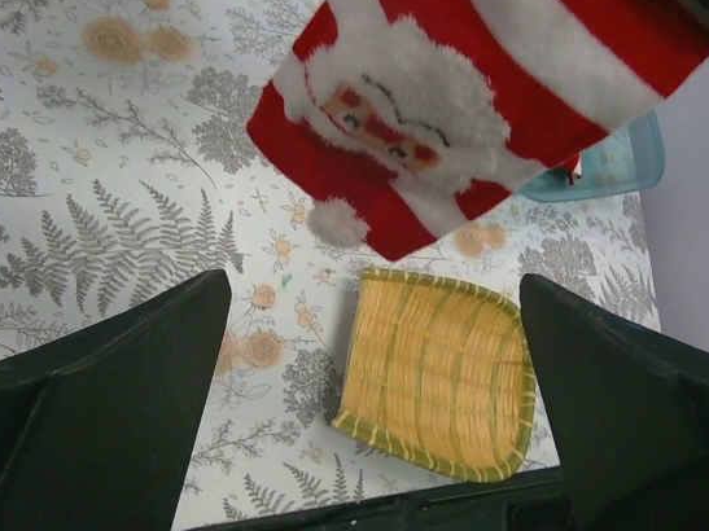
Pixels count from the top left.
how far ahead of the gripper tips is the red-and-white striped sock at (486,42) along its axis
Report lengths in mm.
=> 24 millimeters
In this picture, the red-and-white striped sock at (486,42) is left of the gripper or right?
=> Right
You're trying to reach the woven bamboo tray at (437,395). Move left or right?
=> Right
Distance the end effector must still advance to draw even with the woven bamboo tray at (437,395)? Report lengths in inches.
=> 3.6 inches
